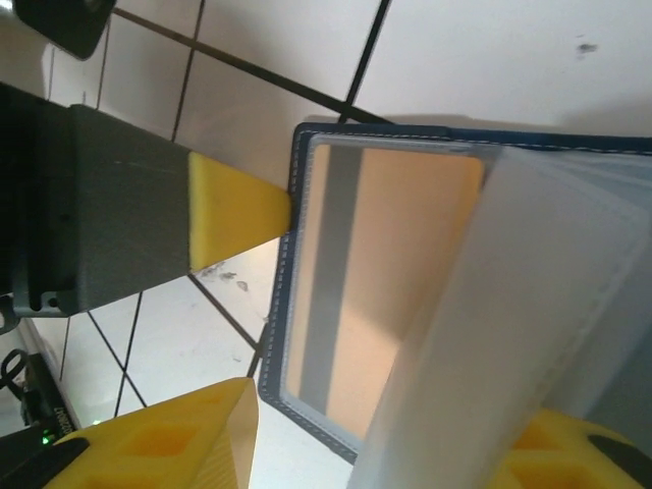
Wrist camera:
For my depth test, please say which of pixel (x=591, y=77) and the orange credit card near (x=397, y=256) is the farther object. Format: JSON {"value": "orange credit card near (x=397, y=256)"}
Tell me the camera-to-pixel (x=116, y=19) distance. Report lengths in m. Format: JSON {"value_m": 0.234}
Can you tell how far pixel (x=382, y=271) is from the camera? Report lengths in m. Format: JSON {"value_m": 0.112}
